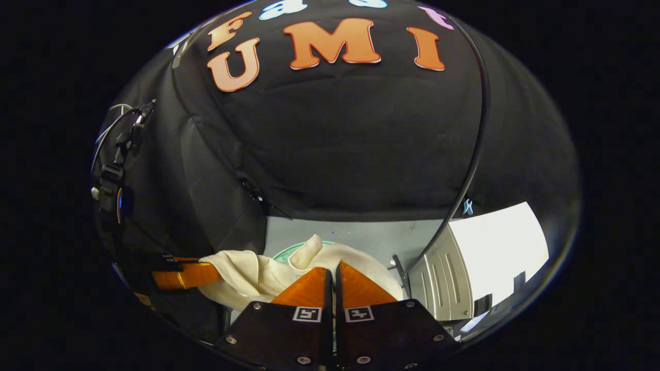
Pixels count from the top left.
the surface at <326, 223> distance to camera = 124.6 cm
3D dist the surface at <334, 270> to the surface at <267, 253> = 119.0 cm
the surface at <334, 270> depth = 12.4 cm
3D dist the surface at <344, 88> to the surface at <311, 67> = 17.6 cm
